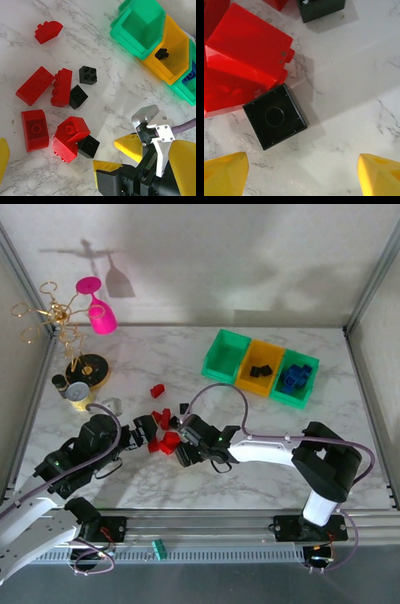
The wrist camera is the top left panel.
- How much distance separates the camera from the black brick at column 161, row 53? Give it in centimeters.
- 51.7 centimeters
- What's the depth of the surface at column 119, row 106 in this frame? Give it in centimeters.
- 37.8 centimeters
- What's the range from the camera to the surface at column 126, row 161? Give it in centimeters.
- 34.6 centimeters
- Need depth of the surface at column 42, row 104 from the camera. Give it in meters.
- 0.272 meters
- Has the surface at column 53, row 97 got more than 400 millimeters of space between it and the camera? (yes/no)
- no
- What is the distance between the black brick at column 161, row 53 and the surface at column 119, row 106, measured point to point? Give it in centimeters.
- 26.1 centimeters
